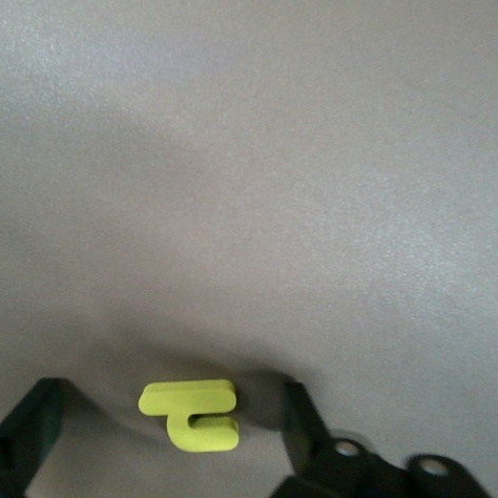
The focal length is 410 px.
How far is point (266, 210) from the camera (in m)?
0.138
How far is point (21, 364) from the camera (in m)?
0.146
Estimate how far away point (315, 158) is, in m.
0.135
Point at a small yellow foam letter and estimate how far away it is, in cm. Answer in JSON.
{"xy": [188, 402], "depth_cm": 13.9}
